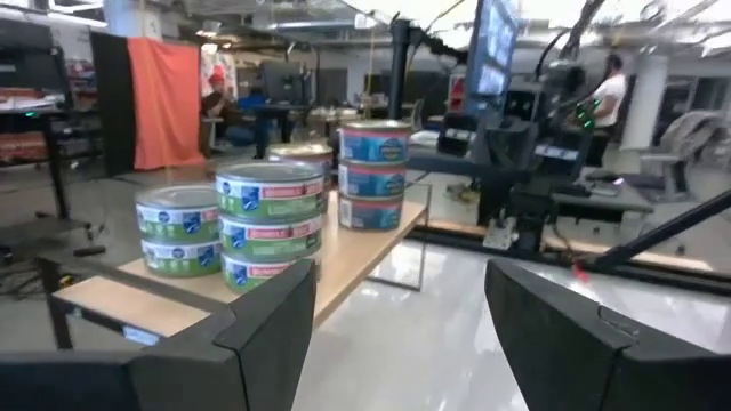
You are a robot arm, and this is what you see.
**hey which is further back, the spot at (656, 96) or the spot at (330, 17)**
The spot at (330, 17)

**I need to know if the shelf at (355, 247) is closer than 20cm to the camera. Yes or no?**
No

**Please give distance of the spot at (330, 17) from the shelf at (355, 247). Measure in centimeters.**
496.8cm

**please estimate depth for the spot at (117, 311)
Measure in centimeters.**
26.2cm

